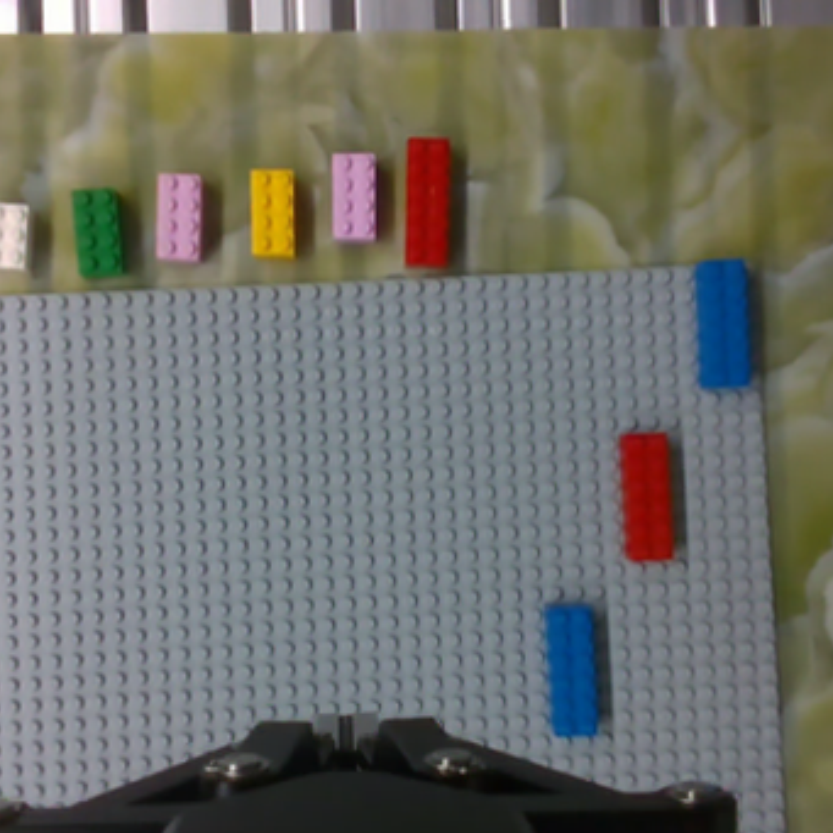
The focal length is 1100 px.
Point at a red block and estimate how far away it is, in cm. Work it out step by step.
Position in the image: (646, 448)
Edges: (645, 433), (650, 560)
Size in pixels = √((650 − 645)² + (560 − 433)²) = 127 px
Actual size ≈ 4.7 cm
Depth = focal length × actual size ÷ size in pixels = 1100 × 4.7 ÷ 127 = 40.7 cm
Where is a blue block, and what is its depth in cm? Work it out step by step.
Position in the image: (570, 621)
Edges: (568, 608), (576, 737)
Size in pixels = √((576 − 568)² + (737 − 608)²) = 129 px
Actual size ≈ 4.7 cm
Depth = focal length × actual size ÷ size in pixels = 1100 × 4.7 ÷ 129 = 40.1 cm
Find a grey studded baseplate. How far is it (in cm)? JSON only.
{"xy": [162, 516], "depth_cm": 41.4}
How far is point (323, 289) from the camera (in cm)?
41.8
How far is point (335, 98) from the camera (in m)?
0.42
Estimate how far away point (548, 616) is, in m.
0.41
